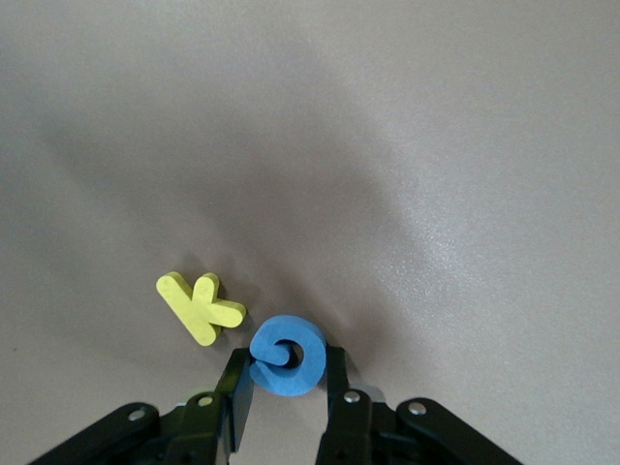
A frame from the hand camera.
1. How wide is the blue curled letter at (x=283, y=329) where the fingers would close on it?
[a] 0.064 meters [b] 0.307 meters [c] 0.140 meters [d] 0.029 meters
[d] 0.029 meters
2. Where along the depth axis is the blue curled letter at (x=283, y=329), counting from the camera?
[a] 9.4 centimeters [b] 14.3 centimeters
[b] 14.3 centimeters
